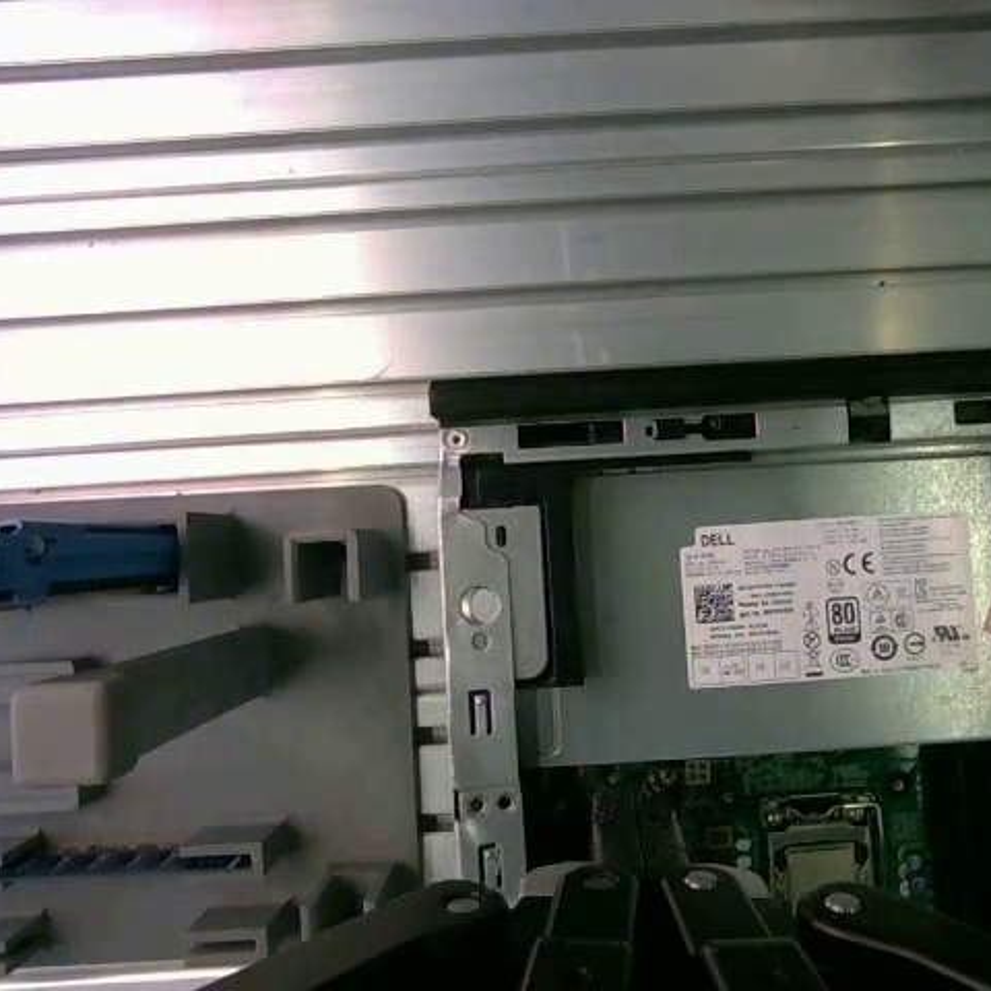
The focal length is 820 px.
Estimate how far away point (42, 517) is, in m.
0.37
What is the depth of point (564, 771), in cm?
22.1
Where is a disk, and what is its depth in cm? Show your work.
Location: (52, 560)
Edges: (53, 523), (53, 595)
Span in pixels = 595 − 523 = 72 px
True span ≈ 2.3 cm
Distance = focal length × true span ÷ span in pixels = 820 × 2.3 ÷ 72 = 26.2 cm
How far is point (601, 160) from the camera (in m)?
0.38
